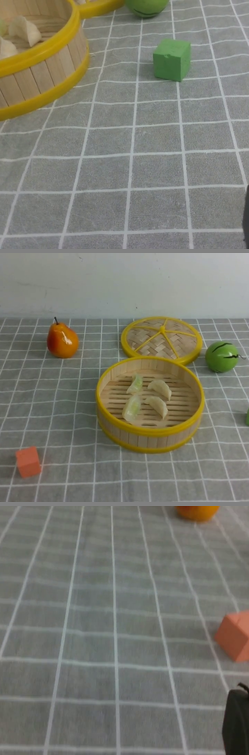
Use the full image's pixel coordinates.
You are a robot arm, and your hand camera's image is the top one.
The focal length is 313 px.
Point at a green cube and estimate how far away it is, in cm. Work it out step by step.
Pixel: (172, 59)
Opposite edges: (168, 79), (174, 40)
Size in pixels = sqrt((174 - 168)**2 + (79 - 40)**2) = 39 px
Real size ~ 4.7 cm
Depth = focal length * real size / size in pixels = 313 * 4.7 / 39 = 37.7 cm
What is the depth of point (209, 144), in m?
0.30
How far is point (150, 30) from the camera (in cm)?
47.6
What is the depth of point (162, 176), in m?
0.28
